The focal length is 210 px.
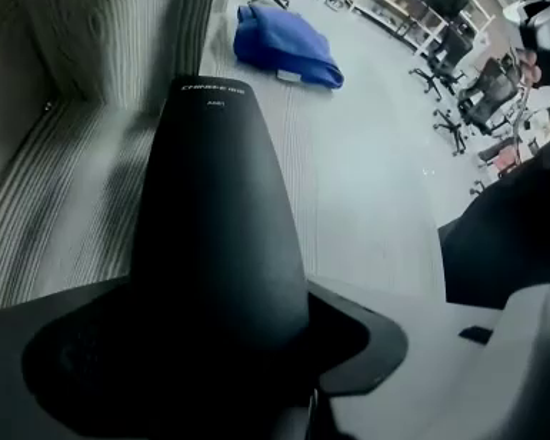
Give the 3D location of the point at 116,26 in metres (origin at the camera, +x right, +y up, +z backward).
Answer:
(-0.084, 0.107, -0.067)

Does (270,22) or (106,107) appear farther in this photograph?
(270,22)

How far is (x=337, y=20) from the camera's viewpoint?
1907 millimetres

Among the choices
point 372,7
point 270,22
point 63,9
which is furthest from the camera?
point 372,7

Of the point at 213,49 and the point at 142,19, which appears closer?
the point at 142,19

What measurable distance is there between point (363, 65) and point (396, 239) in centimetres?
34.2

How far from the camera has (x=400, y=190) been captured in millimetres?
251

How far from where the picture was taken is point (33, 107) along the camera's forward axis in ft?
0.266

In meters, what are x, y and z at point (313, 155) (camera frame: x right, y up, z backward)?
(0.038, 0.060, -0.203)

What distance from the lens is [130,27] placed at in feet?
0.231

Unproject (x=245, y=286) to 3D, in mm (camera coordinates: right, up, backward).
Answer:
(-12, -27, -90)

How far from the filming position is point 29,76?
0.065 meters

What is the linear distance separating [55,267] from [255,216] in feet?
0.400

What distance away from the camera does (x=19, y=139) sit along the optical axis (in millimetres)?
79

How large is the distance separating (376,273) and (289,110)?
175 millimetres

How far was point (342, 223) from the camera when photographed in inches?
7.59

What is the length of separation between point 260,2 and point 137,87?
8.904 feet

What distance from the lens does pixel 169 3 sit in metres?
0.064

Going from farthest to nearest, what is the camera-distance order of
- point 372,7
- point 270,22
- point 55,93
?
point 372,7 > point 270,22 > point 55,93

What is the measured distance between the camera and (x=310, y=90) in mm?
238

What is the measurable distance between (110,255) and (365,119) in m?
0.315

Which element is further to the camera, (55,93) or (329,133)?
(329,133)

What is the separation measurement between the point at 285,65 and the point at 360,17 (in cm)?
369.8
